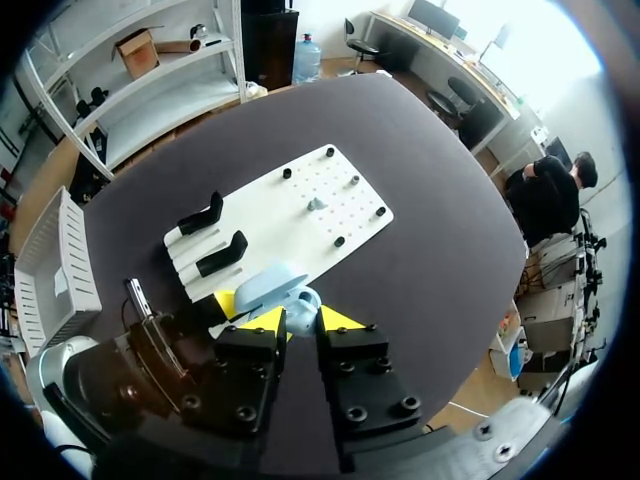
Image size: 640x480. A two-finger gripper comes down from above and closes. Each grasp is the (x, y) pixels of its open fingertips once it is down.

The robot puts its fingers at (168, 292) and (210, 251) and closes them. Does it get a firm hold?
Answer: No

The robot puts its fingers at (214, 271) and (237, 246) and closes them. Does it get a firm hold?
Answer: No

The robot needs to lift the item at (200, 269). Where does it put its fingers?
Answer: [[217, 244], [234, 273]]

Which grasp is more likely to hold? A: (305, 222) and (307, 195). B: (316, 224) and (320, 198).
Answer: B

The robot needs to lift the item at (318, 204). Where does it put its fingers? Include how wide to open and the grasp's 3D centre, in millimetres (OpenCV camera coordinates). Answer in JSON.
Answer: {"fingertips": [[304, 227], [330, 197]], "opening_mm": 56, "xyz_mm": [14, -28, 275]}

